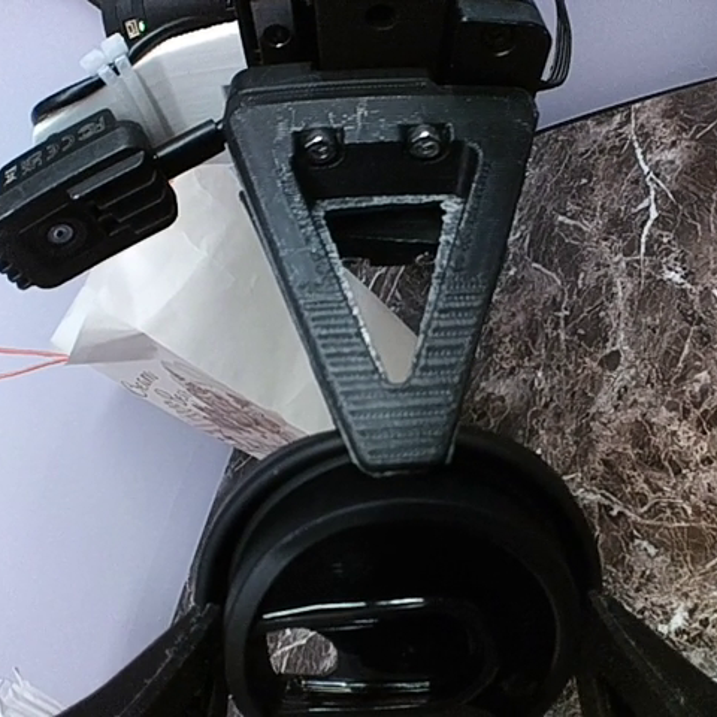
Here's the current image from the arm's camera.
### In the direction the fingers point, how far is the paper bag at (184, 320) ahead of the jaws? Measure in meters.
0.179 m

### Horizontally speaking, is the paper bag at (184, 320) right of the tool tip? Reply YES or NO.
NO

